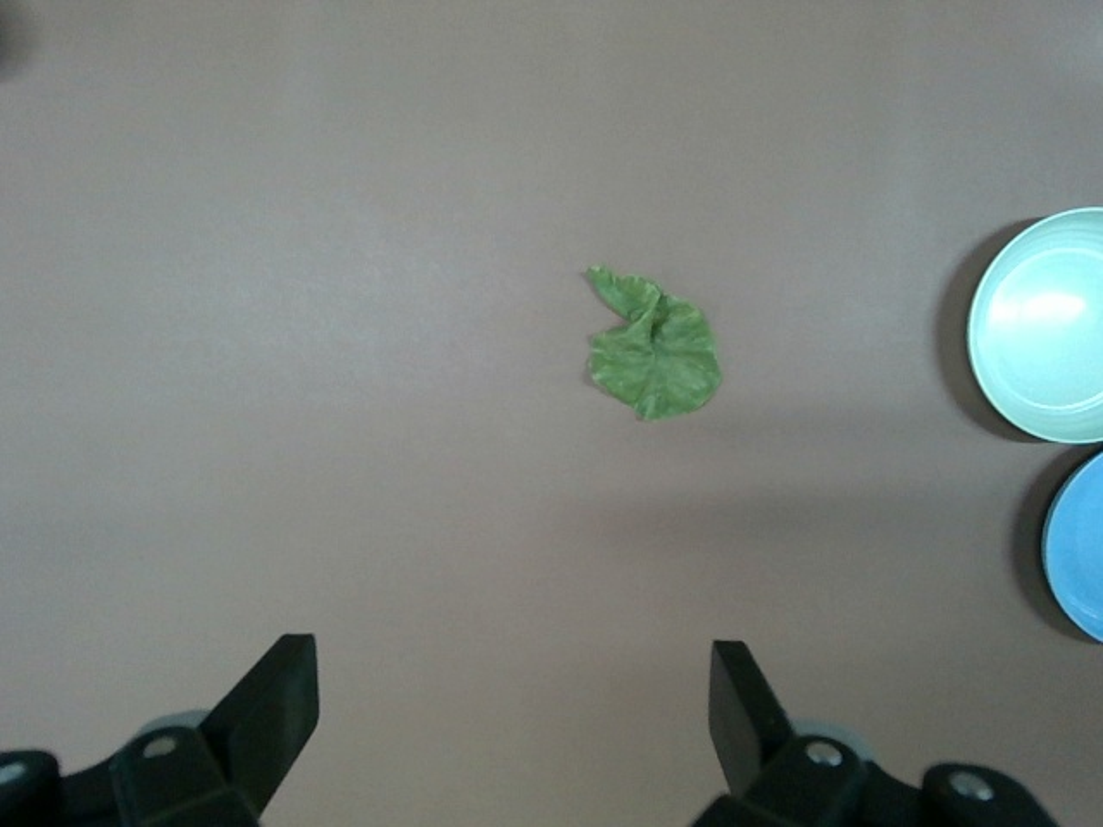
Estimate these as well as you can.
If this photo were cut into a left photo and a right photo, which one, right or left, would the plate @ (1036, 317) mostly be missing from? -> left
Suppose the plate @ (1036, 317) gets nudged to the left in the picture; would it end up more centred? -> yes
